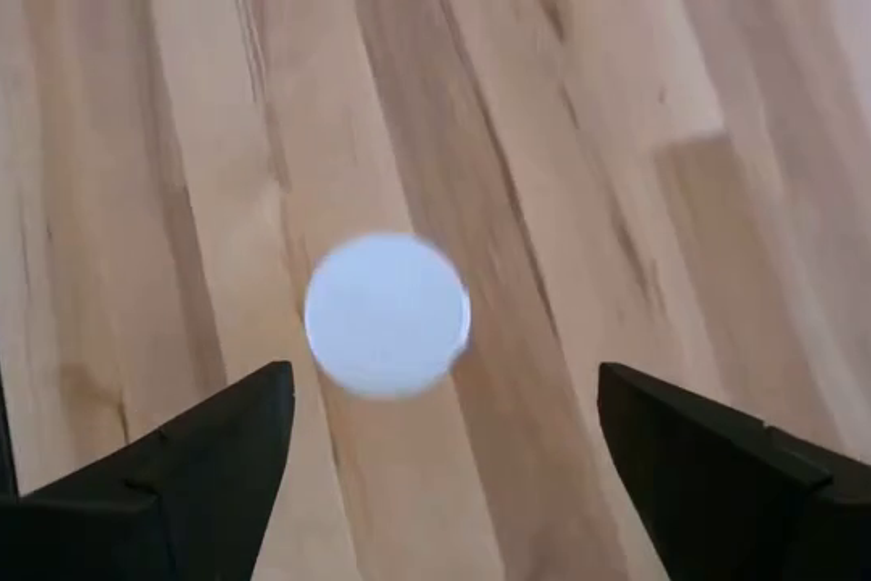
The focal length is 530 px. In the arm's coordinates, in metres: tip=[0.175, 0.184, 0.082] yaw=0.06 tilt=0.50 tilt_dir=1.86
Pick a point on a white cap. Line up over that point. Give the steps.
White cap: pixel (386, 296)
Going straight down, the gripper lands at: (462, 370)
Gap right in the image ≈ -0.020 m
Gap up in the image ≈ 0.021 m
Image right, in the arm's axes = (cos(yaw), sin(yaw)) = (cos(0.06), sin(0.06)) = (0.998, 0.060)
Image up, in the arm's axes = (-sin(yaw), cos(yaw)) = (-0.060, 0.998)
Move = gap right · image right + gap up · image up = -0.020 · (0.998, 0.060) + 0.021 · (-0.060, 0.998) = (-0.021, 0.020) m
Goal = tip + move = (0.175, 0.184) + (-0.021, 0.020) = (0.154, 0.204) m
Length of the move = √((-0.021)² + 0.020²) = 0.029 m
Lined up before moving (within 0.02 m)? 0.029 ≥ 0.02, so no
